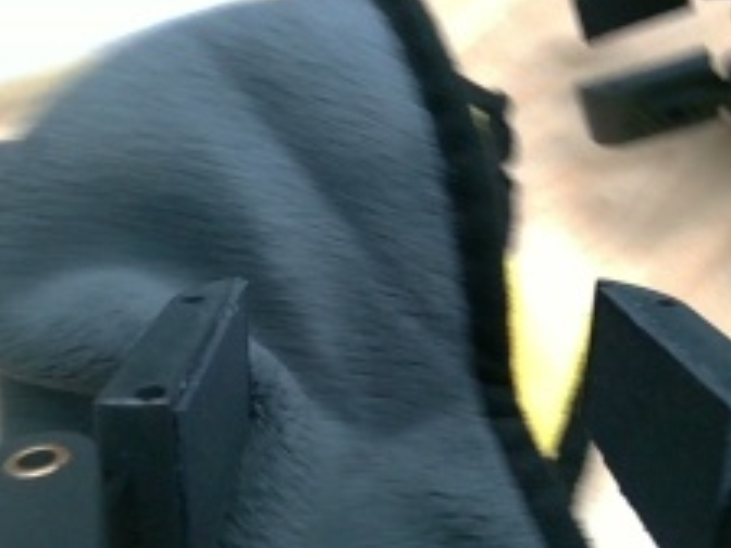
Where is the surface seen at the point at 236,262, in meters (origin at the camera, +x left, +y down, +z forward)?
(0.026, -0.002, 0.141)

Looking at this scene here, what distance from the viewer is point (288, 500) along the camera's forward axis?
0.134 metres

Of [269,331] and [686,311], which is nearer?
[686,311]

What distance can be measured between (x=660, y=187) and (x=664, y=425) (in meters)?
0.197

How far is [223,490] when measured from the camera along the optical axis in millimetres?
87

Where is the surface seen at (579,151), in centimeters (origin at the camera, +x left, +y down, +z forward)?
(-7.8, -4.5, 26.1)

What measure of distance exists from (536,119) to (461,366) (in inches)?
5.77

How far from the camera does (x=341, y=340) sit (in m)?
0.147

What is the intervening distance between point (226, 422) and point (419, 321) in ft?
0.226

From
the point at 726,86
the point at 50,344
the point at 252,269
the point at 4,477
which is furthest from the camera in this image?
the point at 726,86

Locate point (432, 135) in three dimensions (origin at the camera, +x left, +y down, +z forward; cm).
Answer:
(-1.4, -2.9, 15.0)

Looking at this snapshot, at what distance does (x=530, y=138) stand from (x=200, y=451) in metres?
0.210

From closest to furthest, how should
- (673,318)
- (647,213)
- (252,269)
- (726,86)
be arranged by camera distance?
1. (673,318)
2. (252,269)
3. (726,86)
4. (647,213)

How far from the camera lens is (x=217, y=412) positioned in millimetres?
84

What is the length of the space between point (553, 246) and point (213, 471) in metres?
0.167

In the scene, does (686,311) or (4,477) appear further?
(686,311)

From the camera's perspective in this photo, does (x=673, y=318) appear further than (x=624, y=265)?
No

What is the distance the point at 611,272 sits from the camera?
0.739 feet

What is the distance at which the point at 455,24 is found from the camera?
0.299 meters

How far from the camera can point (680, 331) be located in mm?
85

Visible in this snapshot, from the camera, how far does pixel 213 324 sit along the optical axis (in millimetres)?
87

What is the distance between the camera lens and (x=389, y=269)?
15.0 centimetres

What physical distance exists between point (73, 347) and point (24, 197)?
3.2 centimetres
